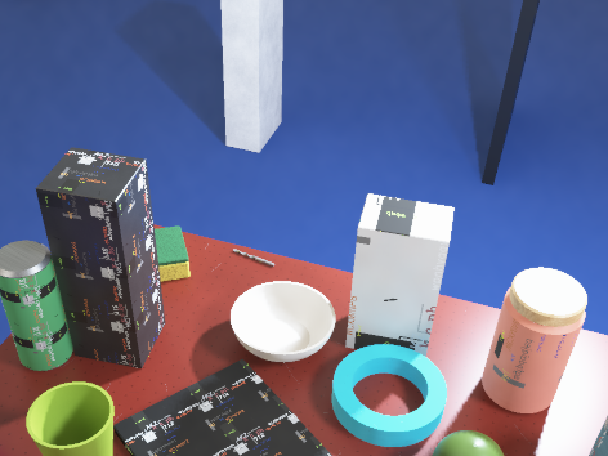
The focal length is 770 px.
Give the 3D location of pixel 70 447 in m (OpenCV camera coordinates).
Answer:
(-0.190, 0.179, 0.619)

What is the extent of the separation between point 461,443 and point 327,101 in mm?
2053

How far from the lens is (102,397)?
0.669 m

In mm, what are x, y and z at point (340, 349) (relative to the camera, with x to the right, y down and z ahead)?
(40, 131, 818)

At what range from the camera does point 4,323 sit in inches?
68.10

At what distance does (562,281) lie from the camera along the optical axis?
0.709m

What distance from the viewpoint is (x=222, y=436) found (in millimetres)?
712

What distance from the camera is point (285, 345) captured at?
32.07 inches

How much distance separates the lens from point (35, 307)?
724 millimetres

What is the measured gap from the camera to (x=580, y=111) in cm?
262.3

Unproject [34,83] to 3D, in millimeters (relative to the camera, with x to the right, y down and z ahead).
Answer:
(-897, -478, 2621)

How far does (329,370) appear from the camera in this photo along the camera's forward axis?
79.4cm

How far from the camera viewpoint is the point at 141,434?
71.0cm

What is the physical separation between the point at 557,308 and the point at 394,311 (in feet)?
0.541
